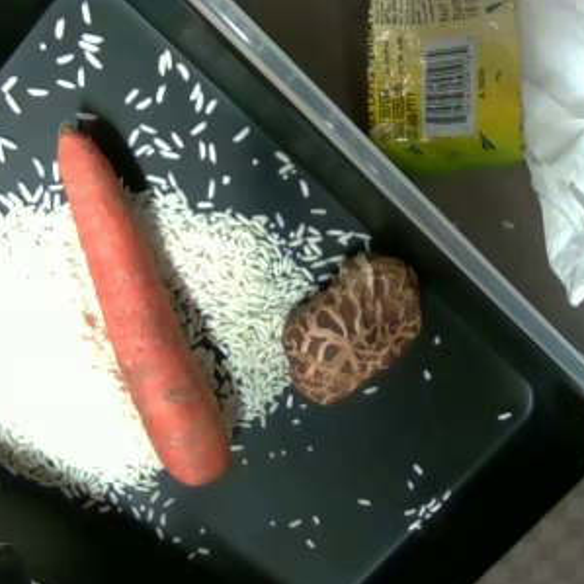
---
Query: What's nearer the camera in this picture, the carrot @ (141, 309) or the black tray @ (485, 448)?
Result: carrot
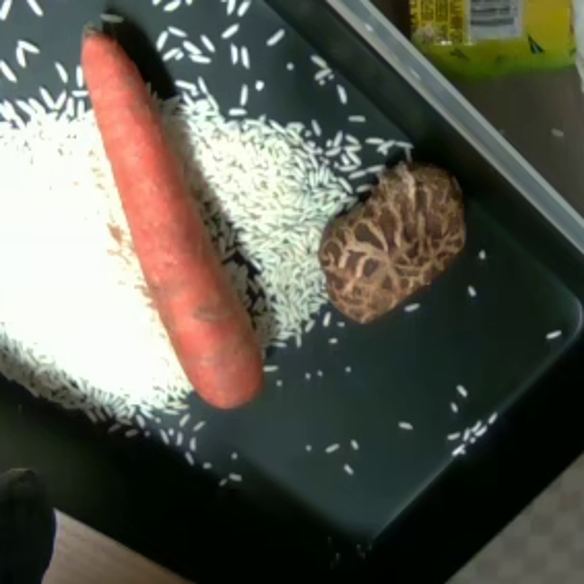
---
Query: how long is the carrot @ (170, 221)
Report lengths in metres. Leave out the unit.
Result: 0.132
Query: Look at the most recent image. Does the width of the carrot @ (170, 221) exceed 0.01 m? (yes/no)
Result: Yes
